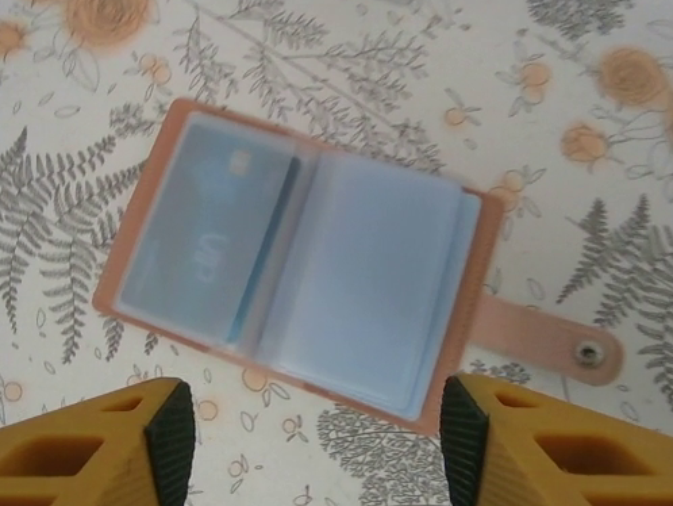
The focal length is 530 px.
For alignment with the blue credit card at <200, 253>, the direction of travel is left.
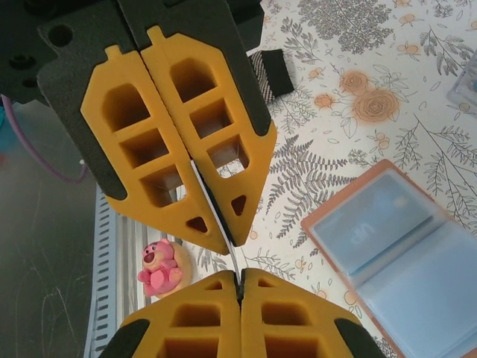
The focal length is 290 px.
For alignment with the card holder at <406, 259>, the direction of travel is right.
